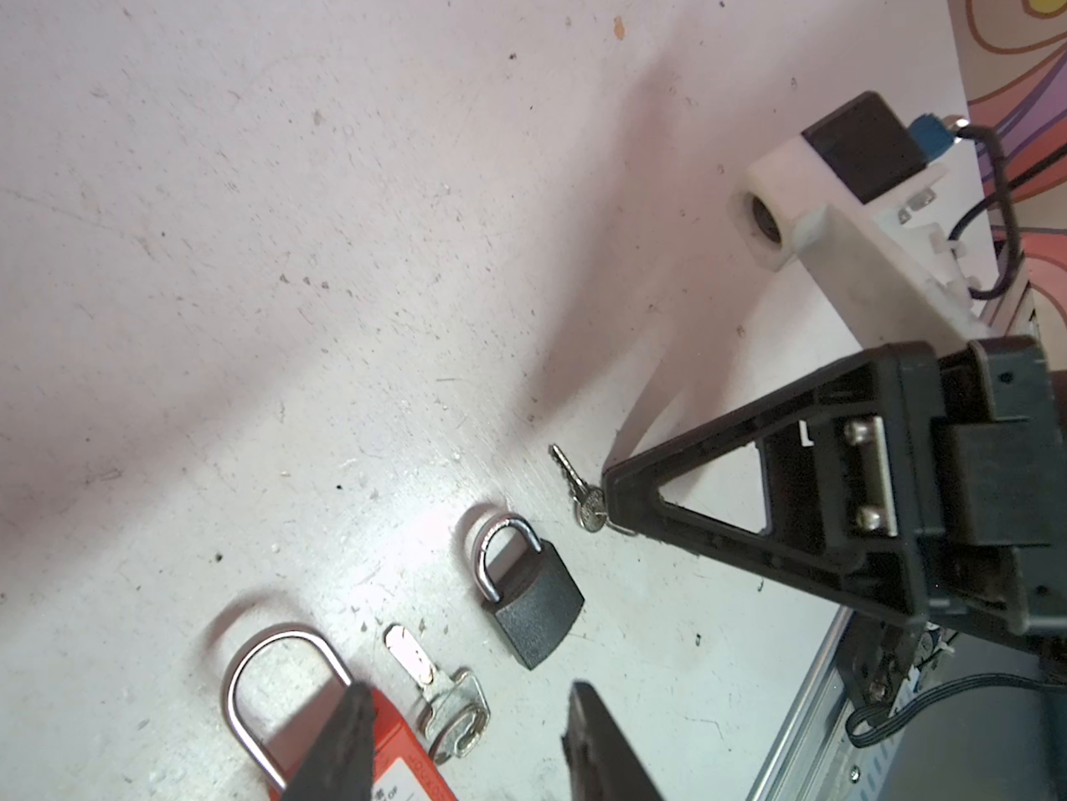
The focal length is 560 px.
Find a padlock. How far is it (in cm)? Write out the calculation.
Position in the image: (533, 602)
Endpoints: (487, 610), (562, 562)
Span in the image = sqrt((562 - 487)**2 + (610 - 562)**2) = 89 px
Real span ~ 3.1 cm
Distance from the camera = focal length * real span / span in the image = 560 * 3.1 / 89 = 19.5 cm
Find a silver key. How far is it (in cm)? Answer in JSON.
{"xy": [455, 717], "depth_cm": 17.9}
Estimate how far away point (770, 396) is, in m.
0.159
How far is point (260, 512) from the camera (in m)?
0.153
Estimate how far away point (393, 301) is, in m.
0.172
